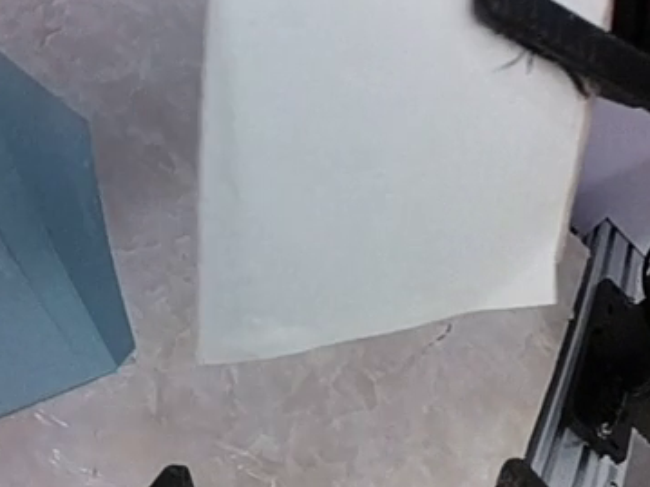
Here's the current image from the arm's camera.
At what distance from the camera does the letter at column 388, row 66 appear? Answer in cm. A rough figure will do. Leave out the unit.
11

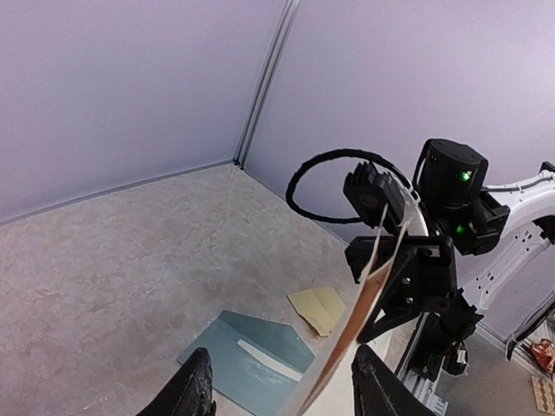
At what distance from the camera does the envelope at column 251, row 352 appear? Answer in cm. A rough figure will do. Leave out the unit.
45

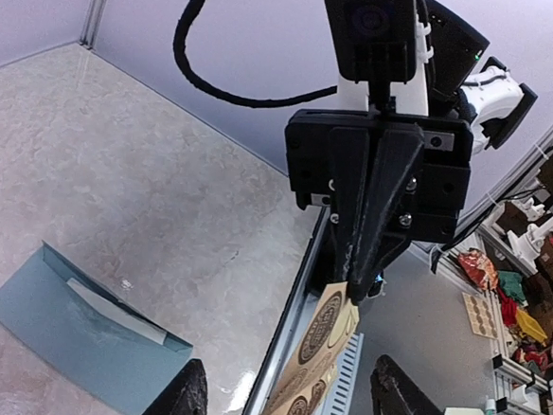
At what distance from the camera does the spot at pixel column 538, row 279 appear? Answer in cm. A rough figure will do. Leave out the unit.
255

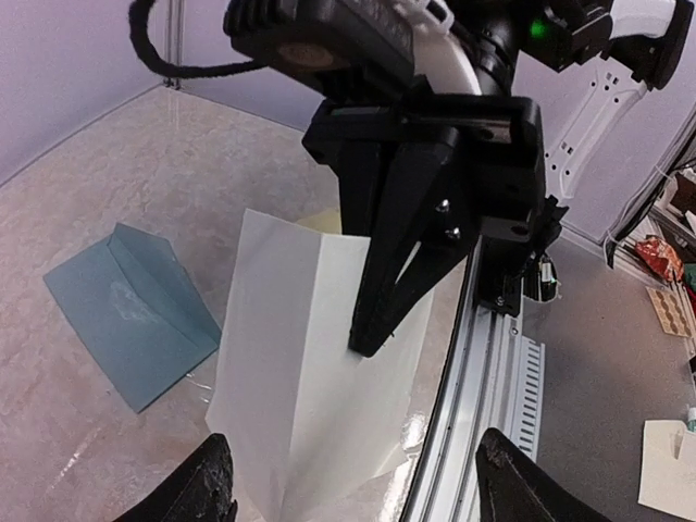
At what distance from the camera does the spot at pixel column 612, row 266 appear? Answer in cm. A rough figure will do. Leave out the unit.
64

